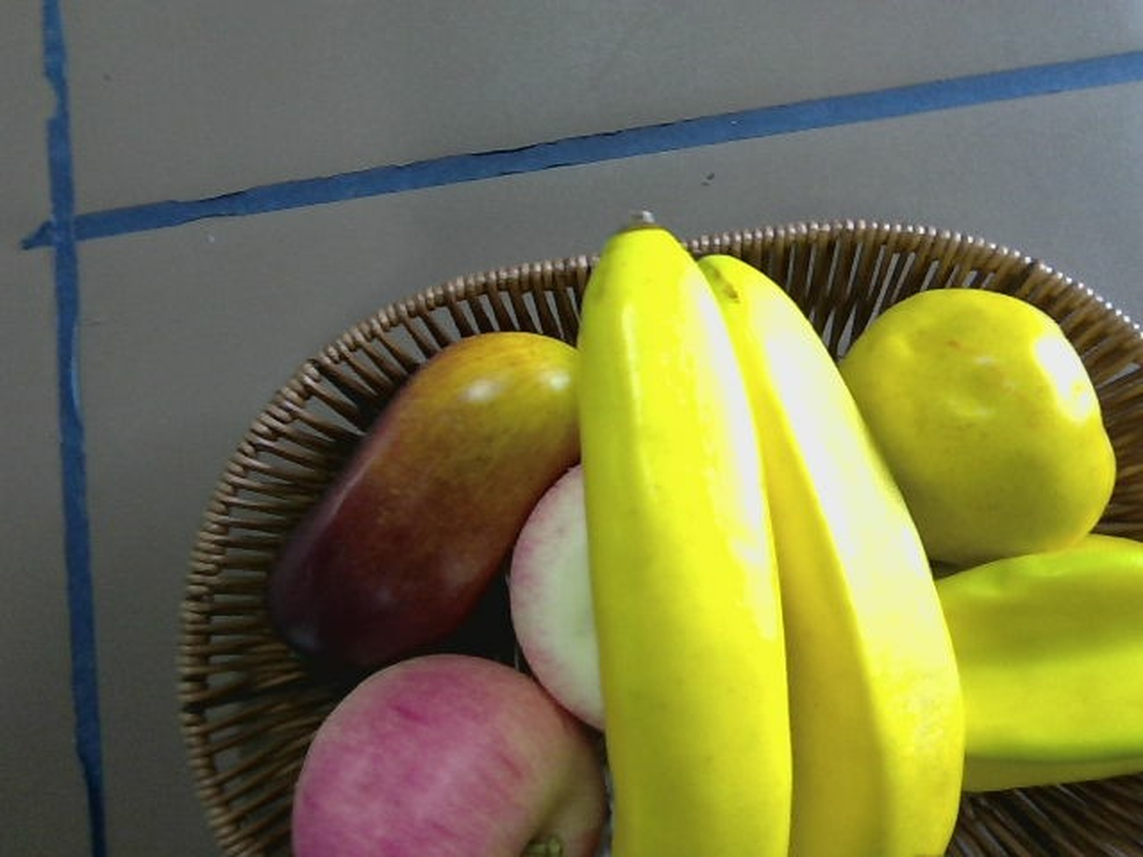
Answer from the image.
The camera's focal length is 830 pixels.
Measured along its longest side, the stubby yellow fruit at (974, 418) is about 72 mm.
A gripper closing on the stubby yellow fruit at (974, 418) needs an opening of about 51 mm.
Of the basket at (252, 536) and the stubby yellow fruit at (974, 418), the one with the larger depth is the basket.
